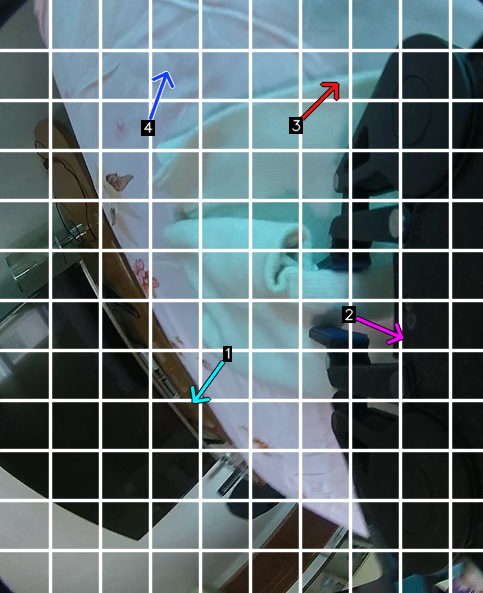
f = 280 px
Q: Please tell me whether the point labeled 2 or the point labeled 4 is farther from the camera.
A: The point labeled 4.
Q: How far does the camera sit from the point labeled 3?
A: About 9.3 cm.
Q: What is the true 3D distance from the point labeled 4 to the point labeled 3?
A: About 14.8 cm.
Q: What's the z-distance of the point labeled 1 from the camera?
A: About 107.9 cm.
